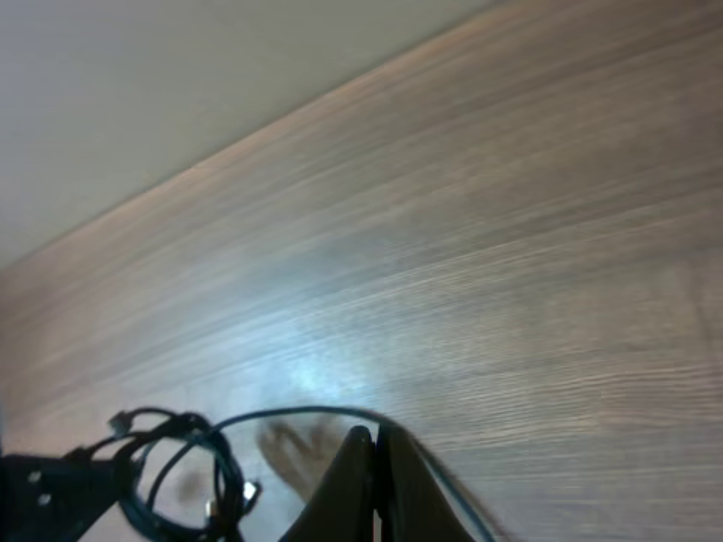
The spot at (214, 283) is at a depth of 55.8 centimetres.
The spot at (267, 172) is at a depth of 55.6 centimetres.
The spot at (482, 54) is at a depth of 44.2 centimetres.
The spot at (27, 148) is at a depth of 58.1 centimetres.
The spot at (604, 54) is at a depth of 38.0 centimetres.
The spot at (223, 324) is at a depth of 53.3 centimetres.
